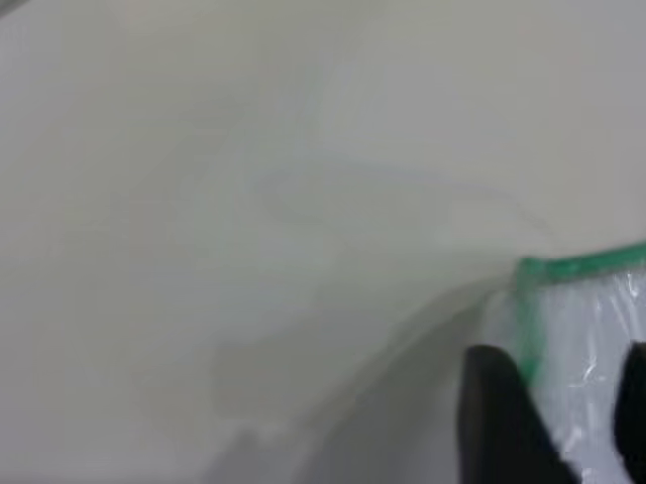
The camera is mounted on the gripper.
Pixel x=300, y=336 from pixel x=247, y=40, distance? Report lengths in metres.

0.161

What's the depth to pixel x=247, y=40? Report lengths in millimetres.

324

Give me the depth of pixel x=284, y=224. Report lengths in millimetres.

286

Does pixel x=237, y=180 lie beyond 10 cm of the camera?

yes

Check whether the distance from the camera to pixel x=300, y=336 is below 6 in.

no

